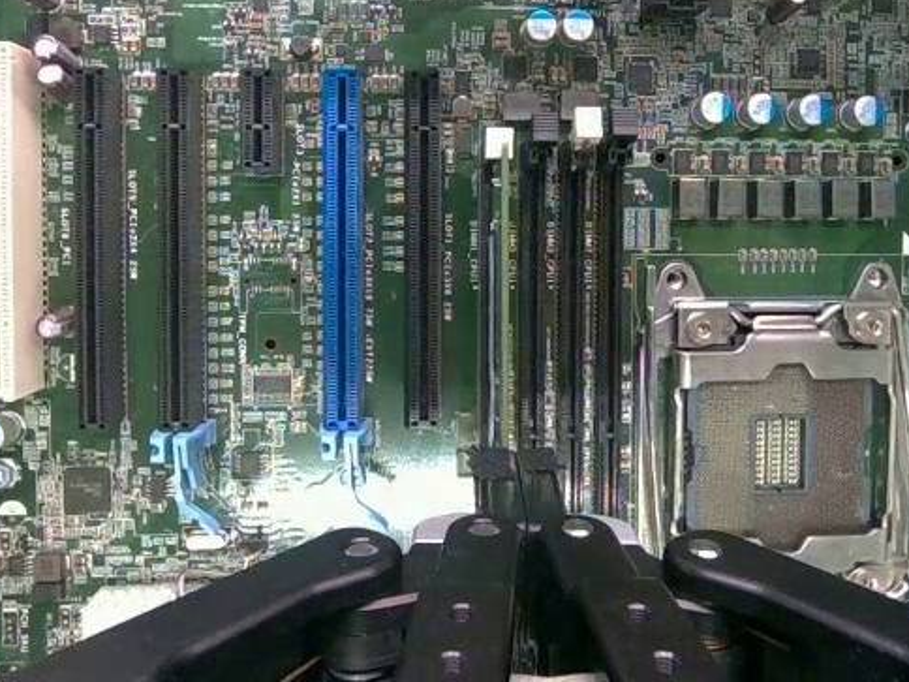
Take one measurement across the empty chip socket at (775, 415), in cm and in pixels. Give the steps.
Actual size ≈ 6.6 cm
Endpoints: (670, 429), (905, 400)
Size in the image = √((905 - 670)² + (429 - 400)²) = 237 px
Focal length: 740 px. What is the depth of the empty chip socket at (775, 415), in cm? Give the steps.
Depth = focal length · actual size / size in the image = 740 · 6.6 / 237 = 20.6 cm
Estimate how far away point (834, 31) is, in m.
0.20
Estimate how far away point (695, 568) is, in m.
0.09
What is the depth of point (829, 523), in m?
0.20
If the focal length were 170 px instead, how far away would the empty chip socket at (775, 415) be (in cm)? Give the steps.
Depth = focal length · actual size / size in the image = 170 · 6.6 / 237 = 4.7 cm
